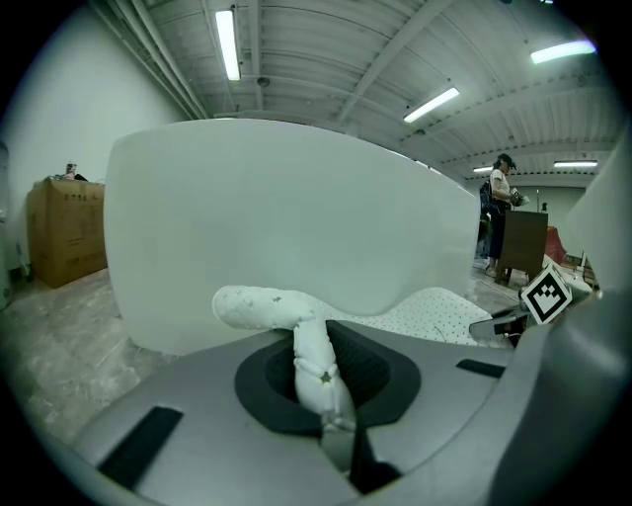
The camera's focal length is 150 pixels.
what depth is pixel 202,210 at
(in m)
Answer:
0.238 meters from the camera.
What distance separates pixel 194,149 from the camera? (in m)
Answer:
Estimated at 0.206 meters.
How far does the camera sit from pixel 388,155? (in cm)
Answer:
31.1 centimeters.
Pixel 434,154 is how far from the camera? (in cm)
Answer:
The camera is 326.7 centimeters from pixel 434,154.
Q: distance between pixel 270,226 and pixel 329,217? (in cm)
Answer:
Just about 12.1 centimeters.
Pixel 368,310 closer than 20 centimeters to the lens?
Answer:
no
